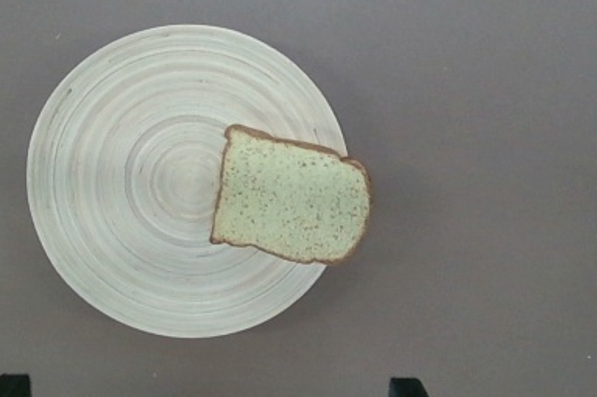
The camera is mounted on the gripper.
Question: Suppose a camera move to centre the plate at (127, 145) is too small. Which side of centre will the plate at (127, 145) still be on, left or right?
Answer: left

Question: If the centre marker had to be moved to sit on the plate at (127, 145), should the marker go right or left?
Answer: left

